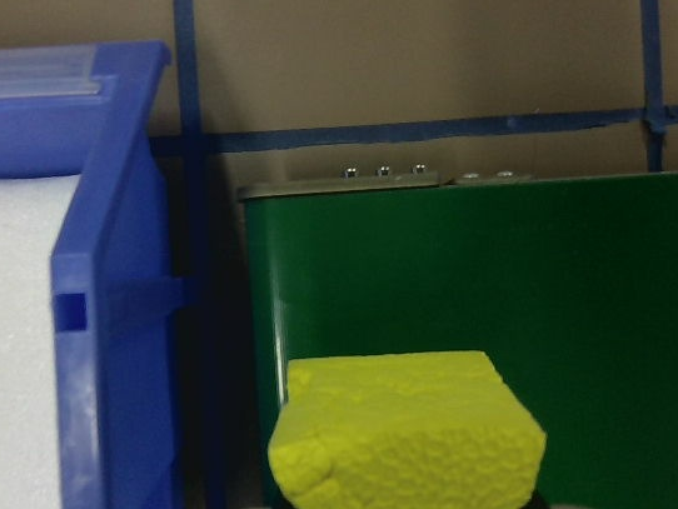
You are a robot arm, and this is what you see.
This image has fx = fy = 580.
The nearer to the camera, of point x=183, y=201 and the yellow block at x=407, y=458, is the yellow block at x=407, y=458.
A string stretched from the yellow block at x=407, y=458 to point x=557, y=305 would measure 13.2cm.
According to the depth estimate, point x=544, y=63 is 28.7cm from the camera.
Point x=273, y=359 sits 22.4cm from the camera.
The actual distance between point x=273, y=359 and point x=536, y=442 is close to 12.3cm.
